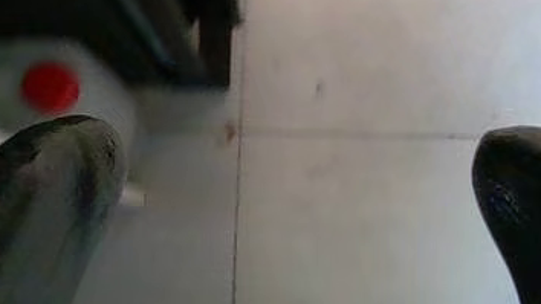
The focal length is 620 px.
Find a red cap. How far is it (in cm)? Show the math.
Position in the image: (51, 84)
Edge pixels: (22, 87), (80, 87)
Size in the image = 80 - 22 = 58 px
True size ~ 4.3 cm
Depth = focal length * true size / size in the image = 620 * 4.3 / 58 = 46.0 cm
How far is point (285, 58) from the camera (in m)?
0.703
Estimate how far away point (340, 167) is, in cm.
67.1
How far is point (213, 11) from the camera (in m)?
0.630
